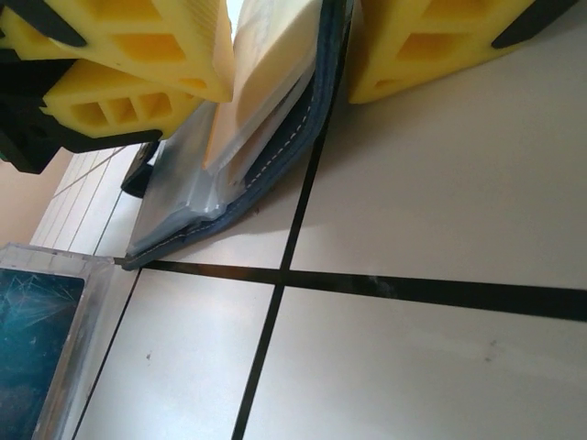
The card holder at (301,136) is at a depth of 8.8 centimetres.
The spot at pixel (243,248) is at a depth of 10.5 centimetres.
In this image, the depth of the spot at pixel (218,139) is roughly 10.6 centimetres.
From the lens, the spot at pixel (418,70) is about 7.3 centimetres away.
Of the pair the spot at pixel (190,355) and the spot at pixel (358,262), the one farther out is the spot at pixel (190,355).
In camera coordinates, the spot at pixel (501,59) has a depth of 6.7 centimetres.
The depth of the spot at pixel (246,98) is 9.8 centimetres.
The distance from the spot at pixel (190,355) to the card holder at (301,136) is 6.9 centimetres.
